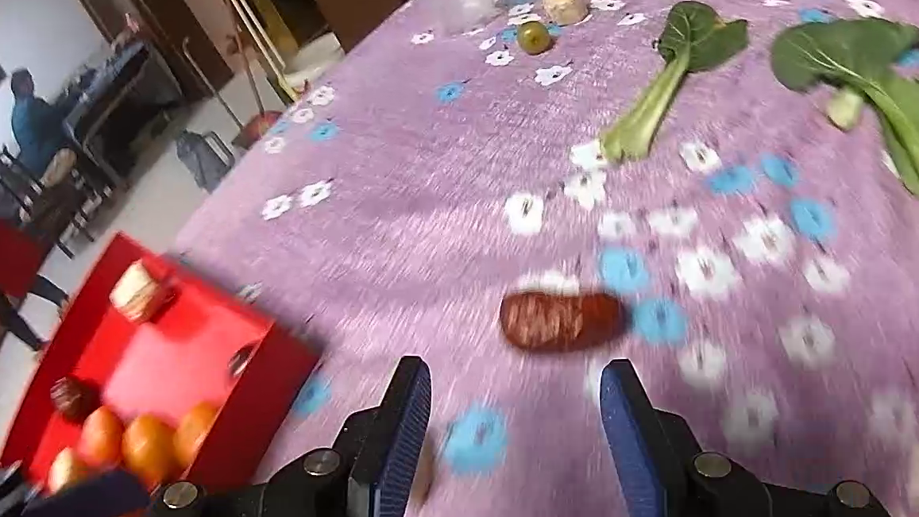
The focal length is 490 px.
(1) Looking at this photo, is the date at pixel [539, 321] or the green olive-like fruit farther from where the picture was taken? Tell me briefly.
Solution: The more distant is the green olive-like fruit.
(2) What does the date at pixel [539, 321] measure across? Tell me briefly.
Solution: That'd be about 2.0 cm.
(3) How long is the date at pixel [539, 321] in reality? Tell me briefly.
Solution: It measures roughly 4.4 cm.
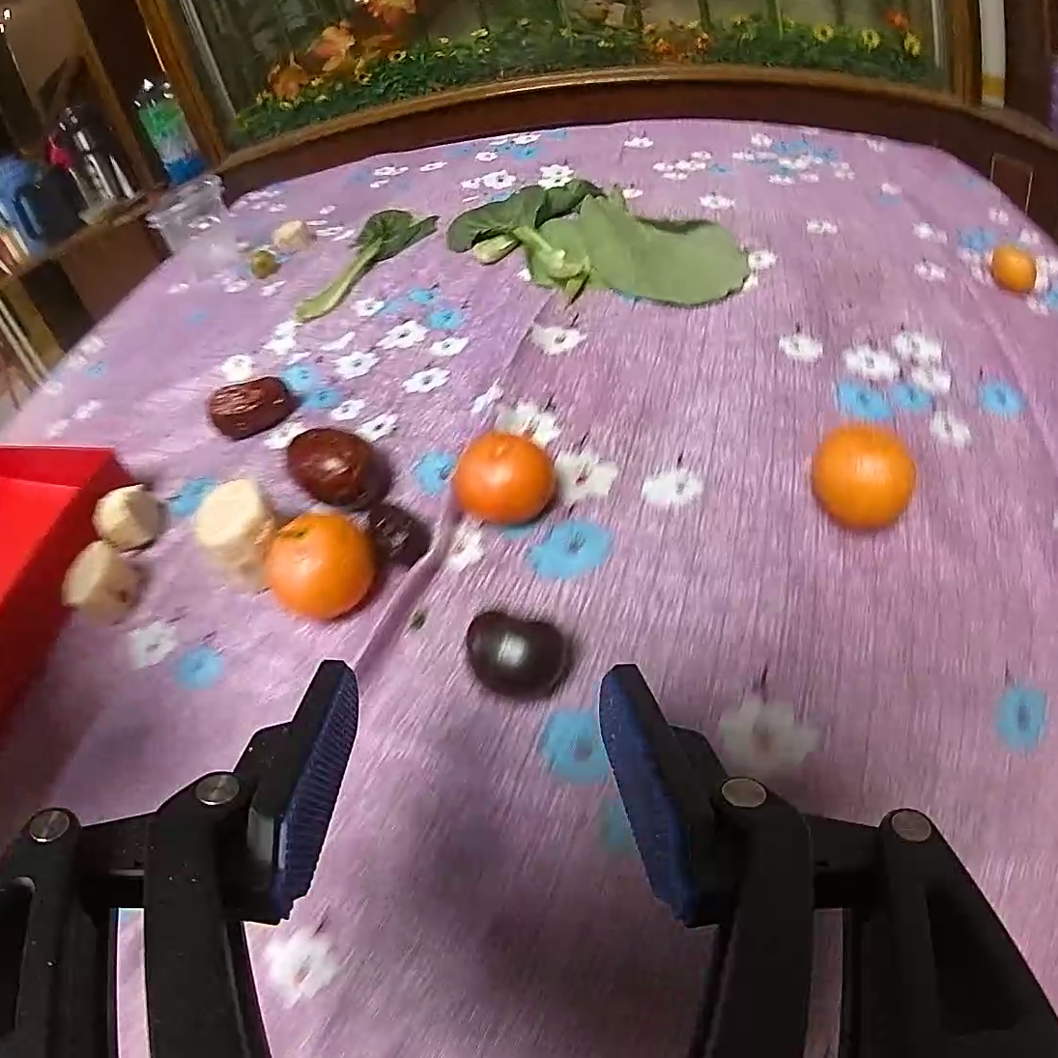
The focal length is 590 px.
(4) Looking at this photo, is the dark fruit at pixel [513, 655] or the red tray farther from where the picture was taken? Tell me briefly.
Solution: The more distant is the red tray.
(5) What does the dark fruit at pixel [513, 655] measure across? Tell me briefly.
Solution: That'd be about 2.8 cm.
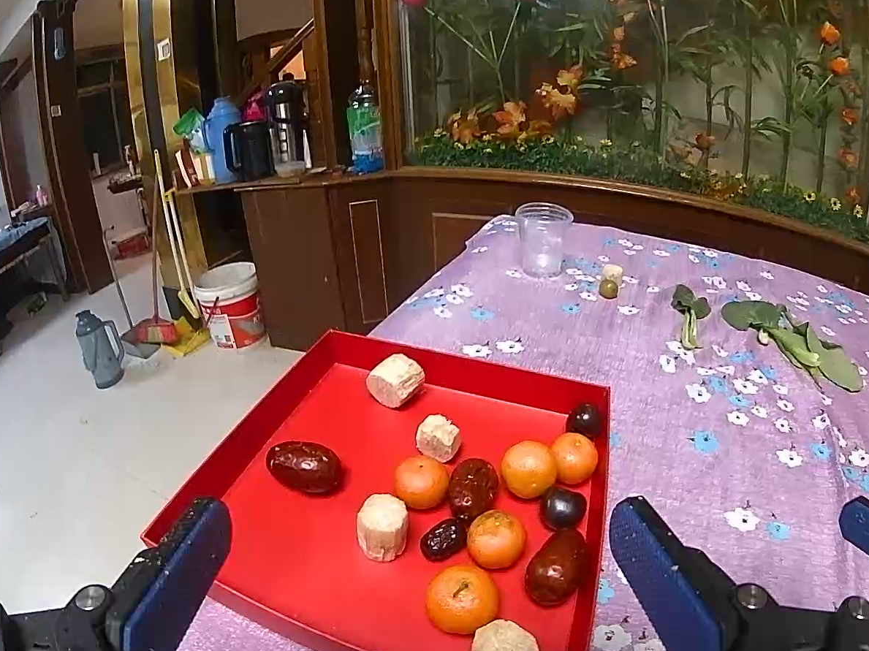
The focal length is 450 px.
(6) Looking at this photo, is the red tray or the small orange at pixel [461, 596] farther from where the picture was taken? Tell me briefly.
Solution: The more distant is the red tray.
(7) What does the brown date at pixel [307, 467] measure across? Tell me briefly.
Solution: That'd be about 3.1 cm.
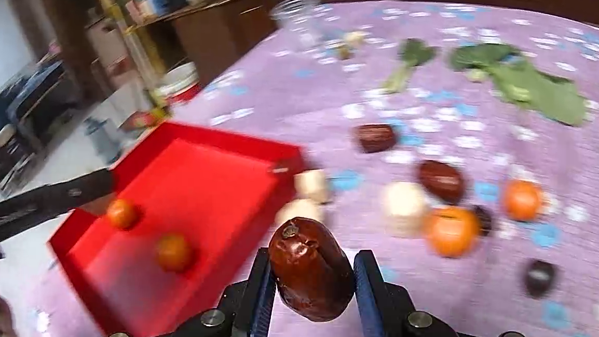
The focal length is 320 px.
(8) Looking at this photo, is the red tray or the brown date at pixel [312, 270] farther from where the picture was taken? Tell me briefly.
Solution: The more distant is the red tray.
